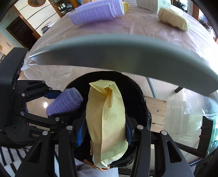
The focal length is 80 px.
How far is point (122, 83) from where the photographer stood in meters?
0.17

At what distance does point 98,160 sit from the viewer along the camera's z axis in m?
0.07

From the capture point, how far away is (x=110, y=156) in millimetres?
73

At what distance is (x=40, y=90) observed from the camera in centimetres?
13.4

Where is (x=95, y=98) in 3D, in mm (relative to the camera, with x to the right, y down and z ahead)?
(-11, 7, 94)

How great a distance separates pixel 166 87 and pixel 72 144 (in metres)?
1.01

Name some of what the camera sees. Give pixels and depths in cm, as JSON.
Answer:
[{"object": "bin", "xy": [137, 89], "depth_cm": 15.1}, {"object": "yellow paper bag", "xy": [106, 115], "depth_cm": 7.9}, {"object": "wooden block", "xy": [156, 108], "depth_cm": 34.7}]

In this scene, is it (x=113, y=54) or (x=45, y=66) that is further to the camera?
(x=45, y=66)

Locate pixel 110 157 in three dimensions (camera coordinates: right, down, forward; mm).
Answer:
(6, 74, 73)

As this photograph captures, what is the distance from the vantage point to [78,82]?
0.716 feet

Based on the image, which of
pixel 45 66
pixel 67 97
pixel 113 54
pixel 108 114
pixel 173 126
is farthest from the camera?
pixel 173 126

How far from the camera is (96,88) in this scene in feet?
0.30

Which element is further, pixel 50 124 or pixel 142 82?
pixel 142 82

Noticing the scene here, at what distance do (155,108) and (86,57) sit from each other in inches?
15.64

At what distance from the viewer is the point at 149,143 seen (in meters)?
0.05

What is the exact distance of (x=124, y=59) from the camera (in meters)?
0.06

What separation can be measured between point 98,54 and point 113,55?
1.3 cm

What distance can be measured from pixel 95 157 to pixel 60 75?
1.562 ft
